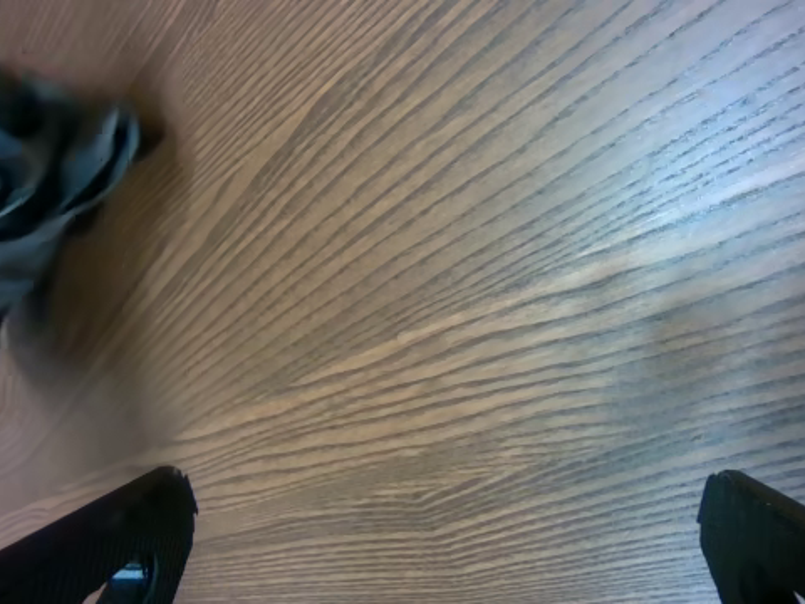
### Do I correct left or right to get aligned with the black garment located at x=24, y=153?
left

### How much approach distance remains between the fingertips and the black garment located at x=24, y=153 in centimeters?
23.9 centimetres

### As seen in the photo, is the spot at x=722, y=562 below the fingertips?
yes

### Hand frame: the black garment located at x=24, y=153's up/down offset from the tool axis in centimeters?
up 2.0 centimetres

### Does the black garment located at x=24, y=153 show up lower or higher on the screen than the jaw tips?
higher

